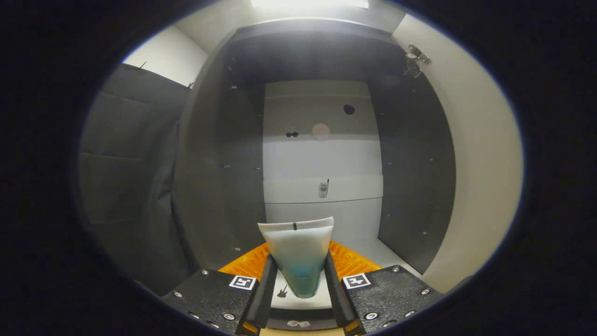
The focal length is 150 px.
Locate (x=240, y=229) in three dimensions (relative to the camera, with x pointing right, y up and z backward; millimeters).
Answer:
(-116, -118, -251)

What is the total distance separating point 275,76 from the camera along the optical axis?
0.382m

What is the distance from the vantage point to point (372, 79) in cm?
36.8

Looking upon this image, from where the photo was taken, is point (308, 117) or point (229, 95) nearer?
point (229, 95)

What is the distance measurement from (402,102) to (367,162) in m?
0.217

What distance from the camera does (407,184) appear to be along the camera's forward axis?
284mm

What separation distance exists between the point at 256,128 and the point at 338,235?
415 mm

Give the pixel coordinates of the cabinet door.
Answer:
(480, 163)

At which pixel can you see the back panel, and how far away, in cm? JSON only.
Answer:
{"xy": [322, 154], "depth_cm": 41.6}

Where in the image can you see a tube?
(298,254)

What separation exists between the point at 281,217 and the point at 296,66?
19.34 inches

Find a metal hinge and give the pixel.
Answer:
[415,58]

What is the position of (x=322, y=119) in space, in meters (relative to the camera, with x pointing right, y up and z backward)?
(0.057, 0.184, -0.424)

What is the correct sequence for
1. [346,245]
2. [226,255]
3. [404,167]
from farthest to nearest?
[346,245]
[404,167]
[226,255]

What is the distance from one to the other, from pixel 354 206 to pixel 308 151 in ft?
0.726

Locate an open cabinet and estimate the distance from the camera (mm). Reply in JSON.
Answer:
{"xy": [218, 186], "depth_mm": 203}

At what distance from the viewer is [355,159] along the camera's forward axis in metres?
0.413

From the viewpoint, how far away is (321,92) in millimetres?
429

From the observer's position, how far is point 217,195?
0.646ft

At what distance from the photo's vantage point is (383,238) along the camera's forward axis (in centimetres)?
37.4

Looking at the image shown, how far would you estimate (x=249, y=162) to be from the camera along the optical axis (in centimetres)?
32.5

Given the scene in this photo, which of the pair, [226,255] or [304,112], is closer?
[226,255]
